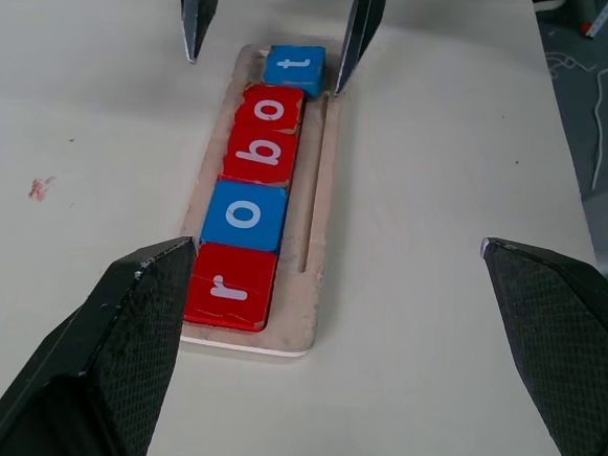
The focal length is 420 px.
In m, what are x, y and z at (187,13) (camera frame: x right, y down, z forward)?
(-0.056, -0.104, 0.195)

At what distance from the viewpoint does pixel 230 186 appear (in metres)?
0.176

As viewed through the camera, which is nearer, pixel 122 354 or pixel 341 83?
pixel 122 354

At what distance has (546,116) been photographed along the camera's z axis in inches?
8.95

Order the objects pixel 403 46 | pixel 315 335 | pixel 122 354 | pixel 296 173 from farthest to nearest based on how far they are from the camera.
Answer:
1. pixel 403 46
2. pixel 296 173
3. pixel 315 335
4. pixel 122 354

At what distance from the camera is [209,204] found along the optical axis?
0.171 m

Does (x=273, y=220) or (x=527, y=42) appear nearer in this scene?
(x=273, y=220)

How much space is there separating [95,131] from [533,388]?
196mm

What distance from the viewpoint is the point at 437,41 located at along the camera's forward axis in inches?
9.81

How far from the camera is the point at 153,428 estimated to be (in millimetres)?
77

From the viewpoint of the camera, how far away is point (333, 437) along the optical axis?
14.2 centimetres

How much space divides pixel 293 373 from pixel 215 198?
77 millimetres

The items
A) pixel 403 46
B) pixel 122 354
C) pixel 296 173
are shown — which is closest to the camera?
pixel 122 354

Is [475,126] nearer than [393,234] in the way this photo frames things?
No

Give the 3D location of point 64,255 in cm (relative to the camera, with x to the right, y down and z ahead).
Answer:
(-9.4, 1.1, 16.0)

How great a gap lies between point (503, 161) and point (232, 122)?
13.6 cm

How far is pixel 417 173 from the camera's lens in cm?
19.9

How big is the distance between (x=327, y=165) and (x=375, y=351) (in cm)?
8.4

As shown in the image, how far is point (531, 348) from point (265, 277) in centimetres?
9.8

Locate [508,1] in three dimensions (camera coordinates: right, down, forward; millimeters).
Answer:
(141, -157, 281)

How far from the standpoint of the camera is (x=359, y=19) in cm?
20.0

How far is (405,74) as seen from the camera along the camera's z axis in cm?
23.1

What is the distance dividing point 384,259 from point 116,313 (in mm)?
128
